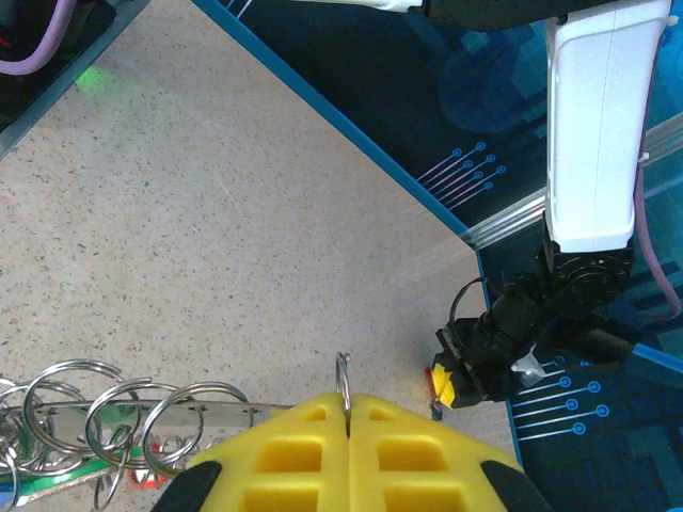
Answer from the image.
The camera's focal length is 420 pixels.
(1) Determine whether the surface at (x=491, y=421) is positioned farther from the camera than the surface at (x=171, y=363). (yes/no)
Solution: yes
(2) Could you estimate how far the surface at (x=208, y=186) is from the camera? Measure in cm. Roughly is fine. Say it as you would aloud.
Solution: forty-two centimetres
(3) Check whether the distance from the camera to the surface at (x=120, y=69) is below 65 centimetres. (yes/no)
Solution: yes
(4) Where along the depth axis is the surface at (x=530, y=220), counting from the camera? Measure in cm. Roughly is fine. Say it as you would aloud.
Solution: eighty-six centimetres
